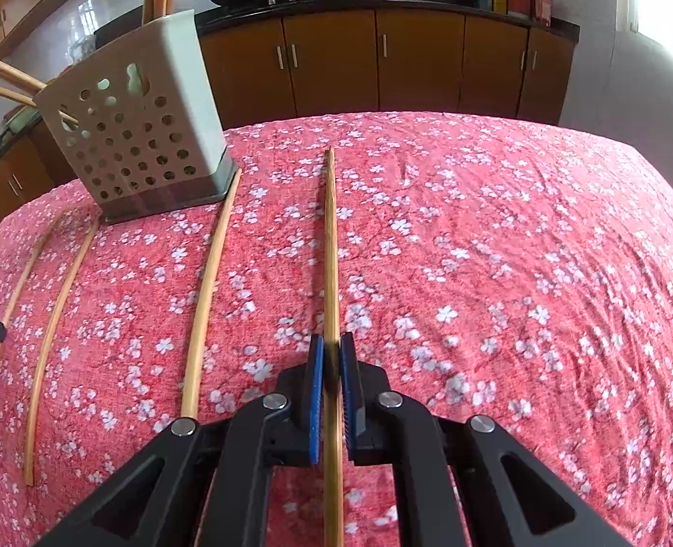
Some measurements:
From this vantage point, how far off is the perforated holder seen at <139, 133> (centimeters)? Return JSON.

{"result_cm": 15.4}

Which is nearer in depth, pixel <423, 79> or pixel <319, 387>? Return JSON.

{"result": "pixel <319, 387>"}

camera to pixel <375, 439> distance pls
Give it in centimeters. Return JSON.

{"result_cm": 6.9}

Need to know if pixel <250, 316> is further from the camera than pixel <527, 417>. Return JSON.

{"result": true}

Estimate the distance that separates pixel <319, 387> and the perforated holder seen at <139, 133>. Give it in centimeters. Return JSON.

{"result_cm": 19.6}

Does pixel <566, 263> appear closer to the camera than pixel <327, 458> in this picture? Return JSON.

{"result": false}

